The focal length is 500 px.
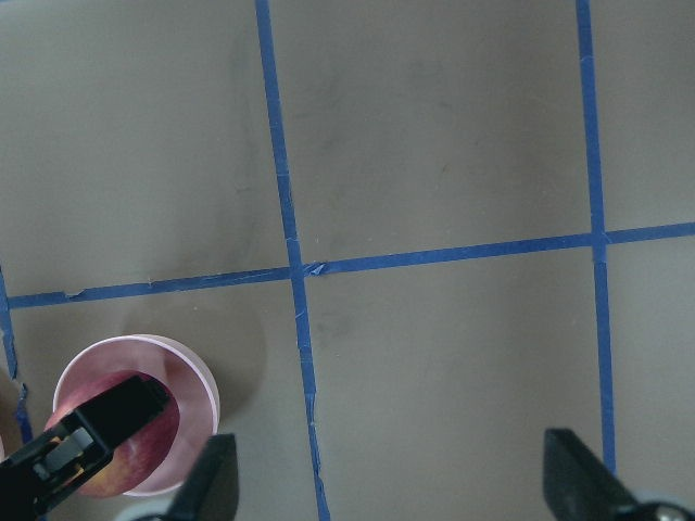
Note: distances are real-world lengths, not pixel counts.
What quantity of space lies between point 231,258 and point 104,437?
0.18 meters

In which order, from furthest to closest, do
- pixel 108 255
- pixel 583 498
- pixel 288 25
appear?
1. pixel 108 255
2. pixel 288 25
3. pixel 583 498

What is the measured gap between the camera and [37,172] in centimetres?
39.3

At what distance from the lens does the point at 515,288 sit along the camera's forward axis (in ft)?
1.28

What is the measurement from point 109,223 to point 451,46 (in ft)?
0.97

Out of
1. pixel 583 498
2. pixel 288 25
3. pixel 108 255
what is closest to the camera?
pixel 583 498

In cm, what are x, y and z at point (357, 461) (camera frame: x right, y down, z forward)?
(0.7, 16.4, 41.3)

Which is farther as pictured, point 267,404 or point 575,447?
point 267,404

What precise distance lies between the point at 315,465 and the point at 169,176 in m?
0.26

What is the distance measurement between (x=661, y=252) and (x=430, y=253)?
0.18m

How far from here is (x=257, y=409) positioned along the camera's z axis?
0.41 m

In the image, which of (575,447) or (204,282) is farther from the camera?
(204,282)

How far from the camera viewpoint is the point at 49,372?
41.2cm

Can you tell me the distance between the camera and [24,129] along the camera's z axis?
0.39 metres

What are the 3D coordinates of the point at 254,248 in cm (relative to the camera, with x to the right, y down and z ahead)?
(-7.4, -1.1, 39.5)

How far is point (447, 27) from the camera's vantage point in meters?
0.37

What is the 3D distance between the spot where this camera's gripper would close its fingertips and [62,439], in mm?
177

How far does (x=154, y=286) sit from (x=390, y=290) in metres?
0.19

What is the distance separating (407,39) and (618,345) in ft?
0.94

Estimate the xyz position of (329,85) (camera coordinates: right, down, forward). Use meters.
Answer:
(-0.014, -0.133, 0.379)

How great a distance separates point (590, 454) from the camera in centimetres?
12.7

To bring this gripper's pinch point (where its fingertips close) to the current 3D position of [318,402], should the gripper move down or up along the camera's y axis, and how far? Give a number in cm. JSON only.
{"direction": "down", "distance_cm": 5.5}

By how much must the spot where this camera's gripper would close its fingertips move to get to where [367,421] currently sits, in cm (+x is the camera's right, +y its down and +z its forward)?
(0.3, 7.1, 24.8)

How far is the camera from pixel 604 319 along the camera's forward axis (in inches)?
15.45

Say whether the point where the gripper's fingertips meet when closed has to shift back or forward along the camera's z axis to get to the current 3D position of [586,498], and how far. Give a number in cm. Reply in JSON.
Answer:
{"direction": "back", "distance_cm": 4.1}

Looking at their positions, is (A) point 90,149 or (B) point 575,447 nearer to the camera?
(B) point 575,447

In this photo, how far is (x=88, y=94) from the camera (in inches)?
15.18
